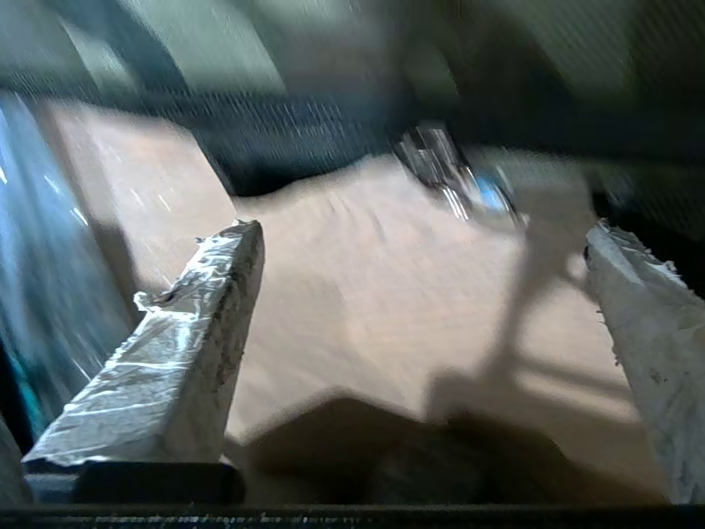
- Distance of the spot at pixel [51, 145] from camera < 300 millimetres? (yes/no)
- No.
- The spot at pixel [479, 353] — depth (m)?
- I'd say 0.312 metres.
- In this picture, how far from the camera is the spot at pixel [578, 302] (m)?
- The spot at pixel [578, 302] sits about 0.264 metres away.
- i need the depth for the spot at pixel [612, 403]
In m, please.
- Looks like 0.276 metres.
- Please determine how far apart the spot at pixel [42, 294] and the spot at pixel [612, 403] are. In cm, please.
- The distance is about 51.9 centimetres.
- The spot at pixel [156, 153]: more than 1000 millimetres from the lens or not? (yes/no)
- No.
